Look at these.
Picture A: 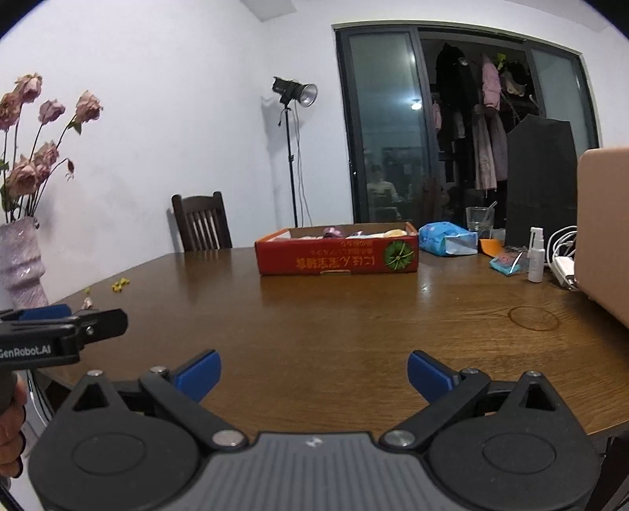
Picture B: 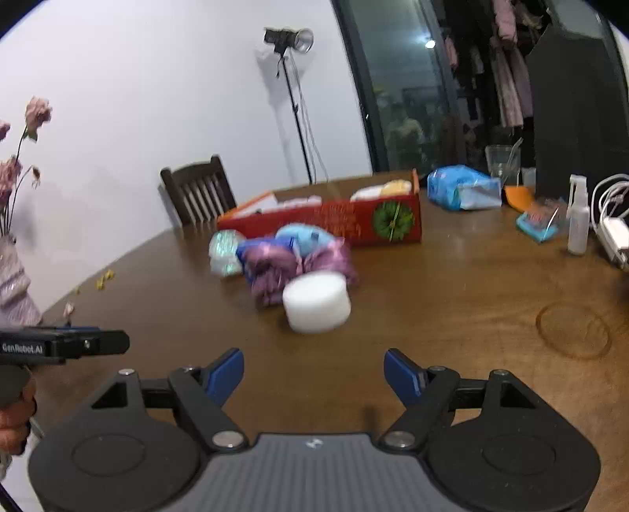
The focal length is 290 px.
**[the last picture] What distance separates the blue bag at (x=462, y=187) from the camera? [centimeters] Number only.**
45.1

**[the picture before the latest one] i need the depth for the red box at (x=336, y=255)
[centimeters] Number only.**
55.8

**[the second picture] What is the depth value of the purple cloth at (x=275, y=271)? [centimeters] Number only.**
30.2

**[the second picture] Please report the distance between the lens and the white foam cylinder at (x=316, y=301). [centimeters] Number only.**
24.8

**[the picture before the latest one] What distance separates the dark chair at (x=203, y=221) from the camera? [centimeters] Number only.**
127.0

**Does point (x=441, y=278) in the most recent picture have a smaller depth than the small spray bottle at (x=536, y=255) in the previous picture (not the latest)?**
Yes.

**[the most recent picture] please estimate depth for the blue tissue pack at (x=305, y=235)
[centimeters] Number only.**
35.0

